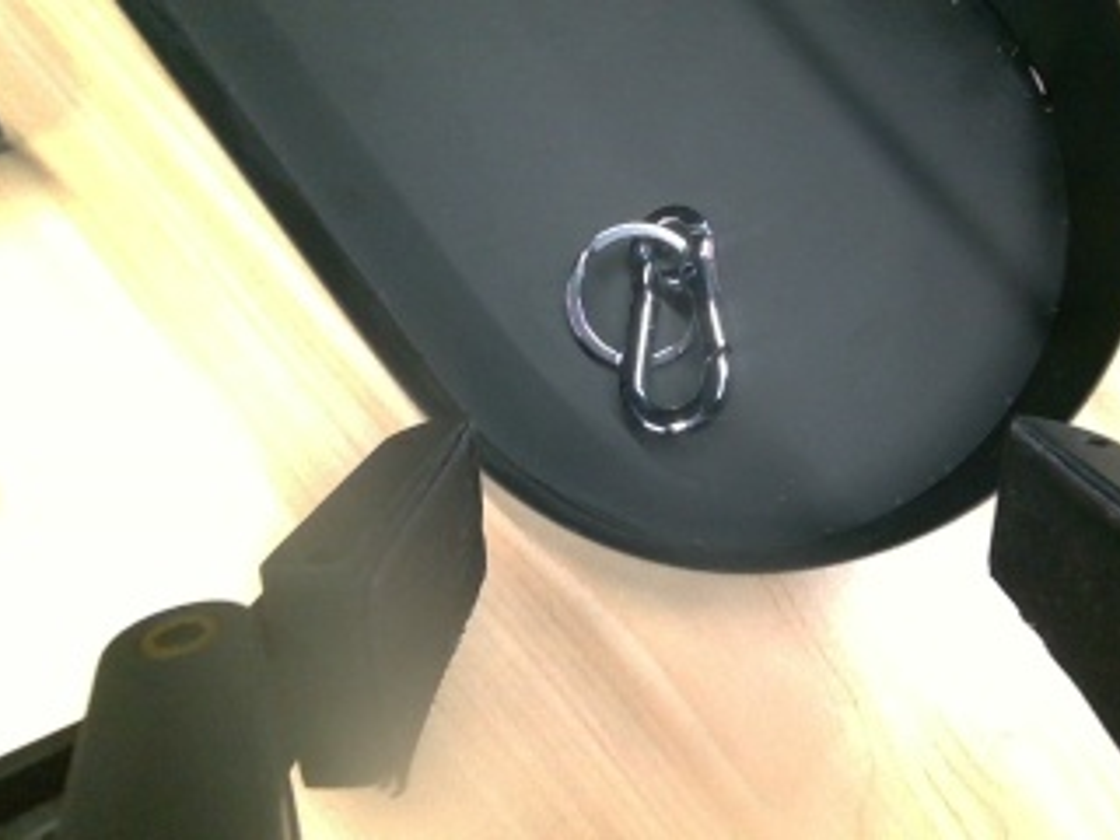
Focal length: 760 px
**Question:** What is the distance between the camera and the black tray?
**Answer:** 171 millimetres, roughly.

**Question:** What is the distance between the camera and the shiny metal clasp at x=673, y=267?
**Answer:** 168 millimetres, roughly.

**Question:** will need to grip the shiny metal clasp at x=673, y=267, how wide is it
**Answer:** 32 millimetres, roughly.

